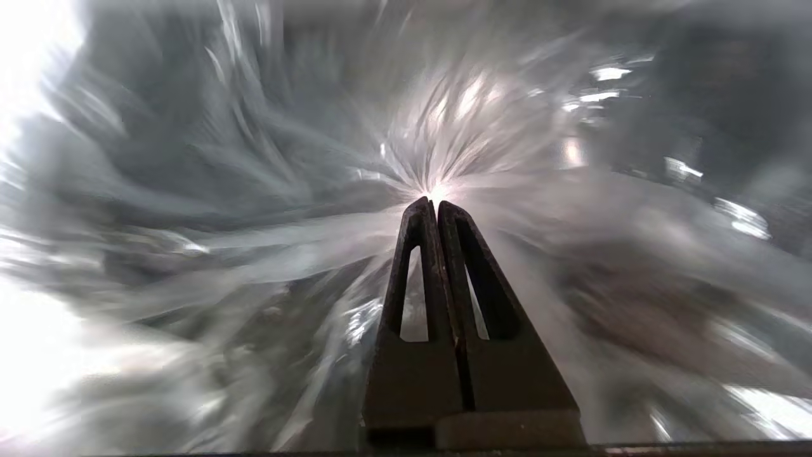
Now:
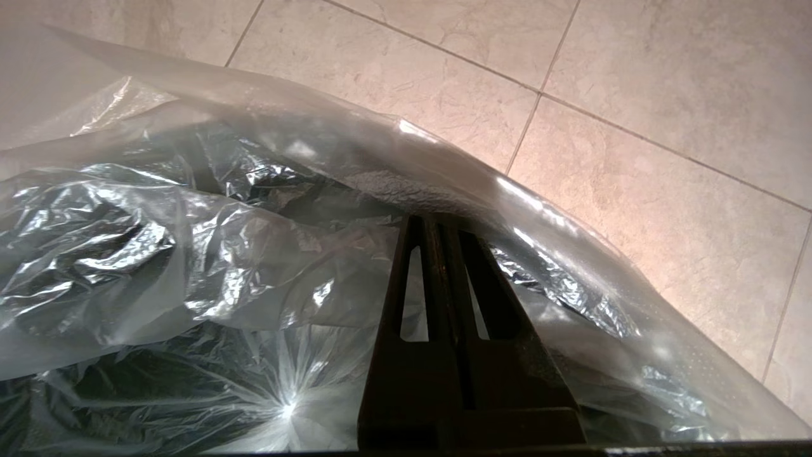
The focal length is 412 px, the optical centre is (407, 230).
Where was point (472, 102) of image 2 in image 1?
out of view
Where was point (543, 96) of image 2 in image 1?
out of view
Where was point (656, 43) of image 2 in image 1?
out of view
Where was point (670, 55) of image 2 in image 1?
out of view
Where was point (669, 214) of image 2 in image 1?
out of view
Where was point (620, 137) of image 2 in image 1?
out of view
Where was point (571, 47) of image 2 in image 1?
out of view
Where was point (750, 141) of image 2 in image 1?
out of view
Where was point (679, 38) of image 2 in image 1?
out of view
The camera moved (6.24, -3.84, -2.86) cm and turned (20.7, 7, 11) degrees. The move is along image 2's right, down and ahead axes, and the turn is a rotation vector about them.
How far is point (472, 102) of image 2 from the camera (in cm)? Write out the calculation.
In image 1: out of view, so can't triangulate
Depth ≈ 42.9 cm
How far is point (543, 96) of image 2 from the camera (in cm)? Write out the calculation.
In image 1: out of view, so can't triangulate
Depth ≈ 43.4 cm
